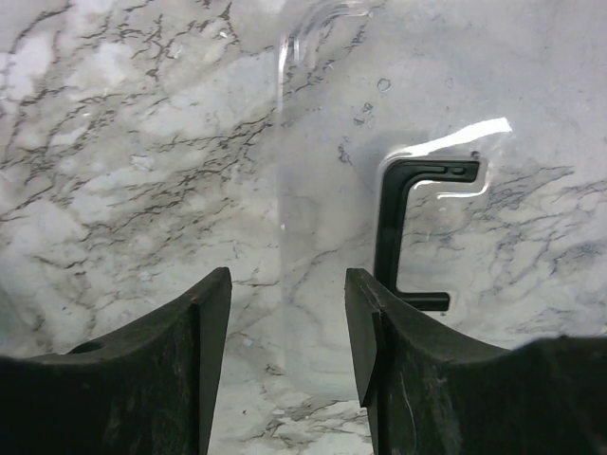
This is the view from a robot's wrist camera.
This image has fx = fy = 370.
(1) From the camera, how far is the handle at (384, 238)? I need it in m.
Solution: Depth: 0.197 m.
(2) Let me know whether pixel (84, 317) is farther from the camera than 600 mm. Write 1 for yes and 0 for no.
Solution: 0
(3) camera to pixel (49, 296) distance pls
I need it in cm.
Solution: Around 22.4 cm.
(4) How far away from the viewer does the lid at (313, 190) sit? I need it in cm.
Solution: About 18.7 cm from the camera.
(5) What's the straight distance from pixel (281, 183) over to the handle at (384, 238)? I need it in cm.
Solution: They're about 6.1 cm apart.
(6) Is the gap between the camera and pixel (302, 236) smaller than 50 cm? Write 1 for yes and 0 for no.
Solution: 1
